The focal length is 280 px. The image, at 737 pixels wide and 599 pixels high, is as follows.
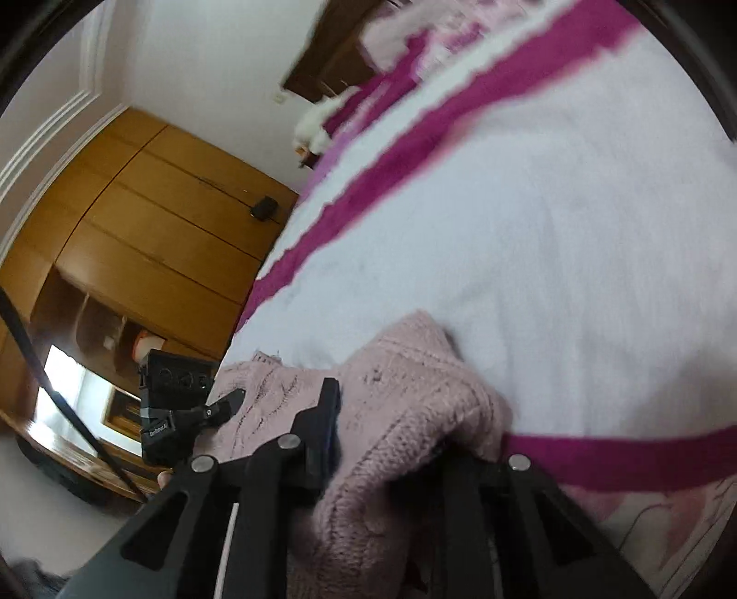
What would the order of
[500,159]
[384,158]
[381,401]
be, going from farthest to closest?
[384,158], [500,159], [381,401]

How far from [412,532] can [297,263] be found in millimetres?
418

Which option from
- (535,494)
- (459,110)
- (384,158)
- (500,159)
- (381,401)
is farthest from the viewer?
(384,158)

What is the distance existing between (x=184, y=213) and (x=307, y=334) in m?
2.181

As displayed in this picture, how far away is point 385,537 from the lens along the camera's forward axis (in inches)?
2.46

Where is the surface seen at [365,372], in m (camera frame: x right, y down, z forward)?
(0.004, 0.022, 0.111)

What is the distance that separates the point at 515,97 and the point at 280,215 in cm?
241.6

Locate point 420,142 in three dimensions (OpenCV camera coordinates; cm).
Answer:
(5.9, -15.7, 21.8)

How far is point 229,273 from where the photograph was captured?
1961 mm

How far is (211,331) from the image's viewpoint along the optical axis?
1817mm

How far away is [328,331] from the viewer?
8.23 inches

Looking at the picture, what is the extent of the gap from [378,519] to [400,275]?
124mm

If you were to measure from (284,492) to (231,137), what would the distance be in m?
2.690

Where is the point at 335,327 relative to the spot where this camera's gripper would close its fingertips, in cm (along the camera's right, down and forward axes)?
(-1.6, -2.8, 7.3)

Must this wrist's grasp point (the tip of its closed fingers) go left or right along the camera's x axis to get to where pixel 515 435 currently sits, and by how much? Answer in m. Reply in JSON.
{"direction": "right", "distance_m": 0.046}

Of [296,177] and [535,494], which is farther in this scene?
[296,177]

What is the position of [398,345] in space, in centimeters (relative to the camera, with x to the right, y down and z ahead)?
(1.7, 1.2, 11.2)

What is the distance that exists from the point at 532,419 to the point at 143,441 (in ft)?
0.963

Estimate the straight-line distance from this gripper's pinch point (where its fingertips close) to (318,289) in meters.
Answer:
0.166

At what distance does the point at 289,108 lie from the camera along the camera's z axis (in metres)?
1.641

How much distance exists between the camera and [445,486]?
2.42 inches

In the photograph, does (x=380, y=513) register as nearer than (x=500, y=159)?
Yes

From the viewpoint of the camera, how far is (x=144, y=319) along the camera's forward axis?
1549 millimetres

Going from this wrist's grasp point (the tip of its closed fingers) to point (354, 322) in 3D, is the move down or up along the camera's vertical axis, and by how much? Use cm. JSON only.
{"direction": "up", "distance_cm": 3.2}

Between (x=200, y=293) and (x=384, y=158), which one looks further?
(x=200, y=293)

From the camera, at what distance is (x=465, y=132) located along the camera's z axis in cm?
16.0

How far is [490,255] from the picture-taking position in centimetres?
10.3
